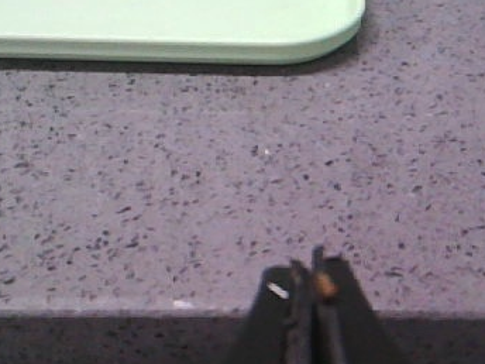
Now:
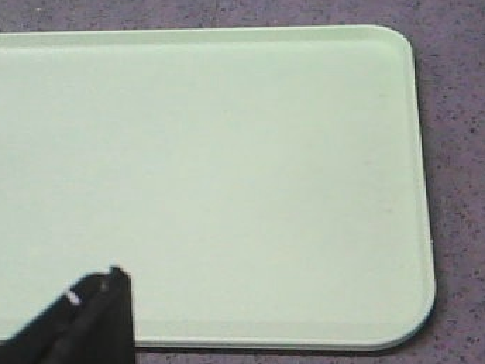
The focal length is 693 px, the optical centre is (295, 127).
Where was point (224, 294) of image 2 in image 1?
[96, 22]
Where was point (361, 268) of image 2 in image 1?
[274, 7]
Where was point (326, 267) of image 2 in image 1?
[230, 6]
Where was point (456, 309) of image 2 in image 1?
[389, 42]
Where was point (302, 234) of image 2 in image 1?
out of view
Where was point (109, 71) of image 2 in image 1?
out of view
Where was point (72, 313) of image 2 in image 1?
on the gripper
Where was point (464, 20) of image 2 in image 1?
out of view
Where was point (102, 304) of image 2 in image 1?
on the gripper
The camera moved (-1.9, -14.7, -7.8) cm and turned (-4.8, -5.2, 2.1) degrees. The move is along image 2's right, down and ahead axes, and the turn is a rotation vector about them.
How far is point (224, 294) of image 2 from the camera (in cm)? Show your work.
Match in image 1: (96, 22)
Lens distortion: small
Without the rotation = (96, 22) rotated by (4.8, 5.2, -2.1) degrees = (155, -29)
Shift in y = -29 - 294 = -323 px
Pixels from centre = -29 - 127 = -156 px
Depth = (focal length · move down - pixels from centre · move ahead) / shift = (693 · (-14.7) - (-156) · (-7.8)) / (-323) = (-10187.1 - 1216.8) / (-323) = -11403.9 / (-323) = 35.3 cm
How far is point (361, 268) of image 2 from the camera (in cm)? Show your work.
Match in image 1: (274, 7)
Lens distortion: small
Without the rotation = (274, 7) rotated by (4.8, 5.2, -2.1) degrees = (332, -54)
Shift in y = -54 - 268 = -322 px
Pixels from centre = -54 - 127 = -181 px
Depth = (focal length · move down - pixels from centre · move ahead) / shift = (693 · (-14.7) - (-181) · (-7.8)) / (-322) = (-10187.1 - 1411.8) / (-322) = -11598.9 / (-322) = 36.0 cm
